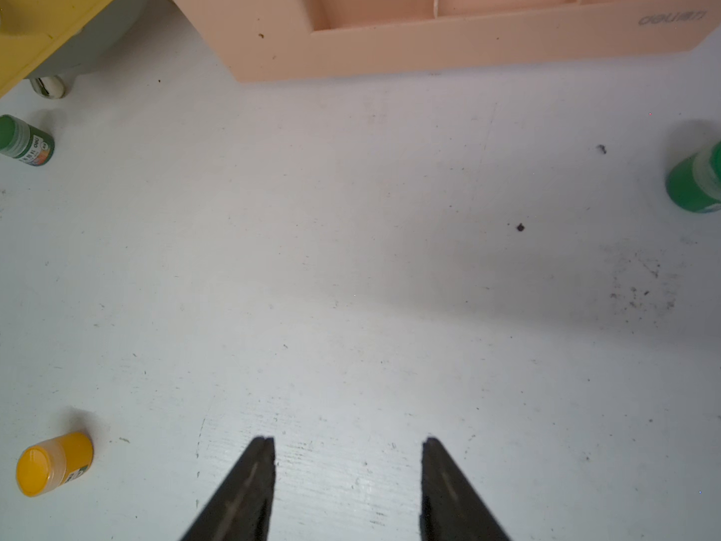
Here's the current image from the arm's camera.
The distance separating the orange can at 54,460 and the green lid at 1,134 is roughly 266 mm.
The orange can has a width of 32 mm.
Between the green lid at 1,134 and the orange can, the one lying at greater depth is the green lid.
